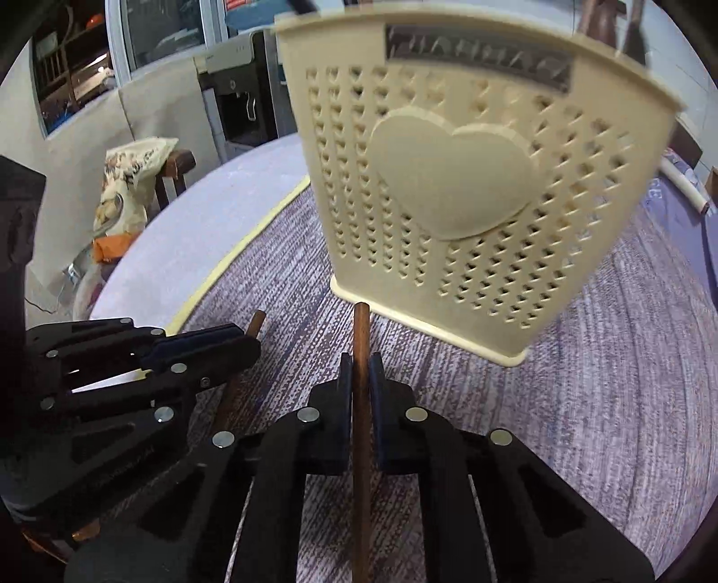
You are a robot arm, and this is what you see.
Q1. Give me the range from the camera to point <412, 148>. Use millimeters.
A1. 80 mm

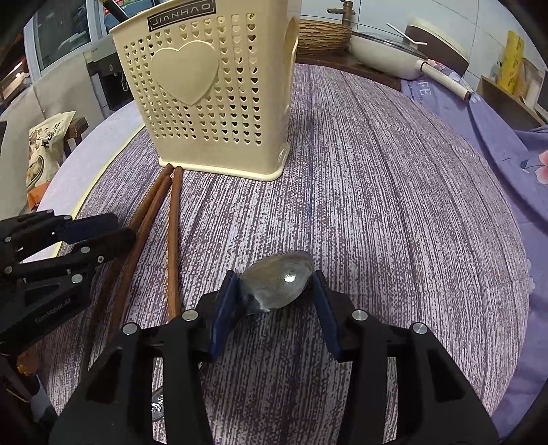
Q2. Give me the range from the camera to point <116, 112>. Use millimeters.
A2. 315 mm

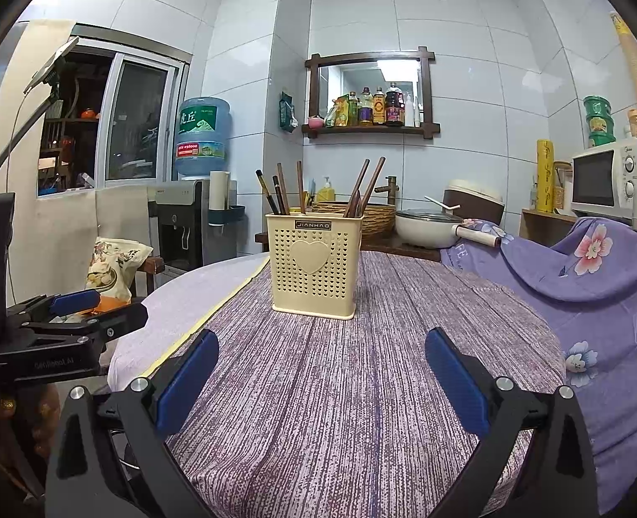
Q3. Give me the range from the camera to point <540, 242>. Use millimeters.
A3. 968 mm

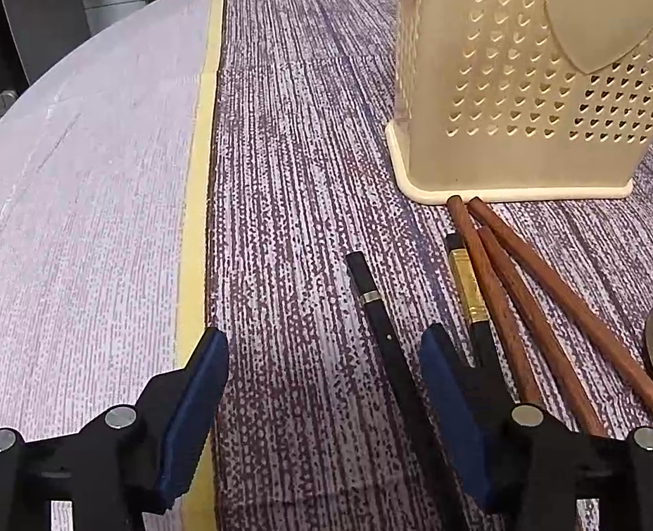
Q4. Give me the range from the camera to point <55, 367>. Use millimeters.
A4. 137 mm

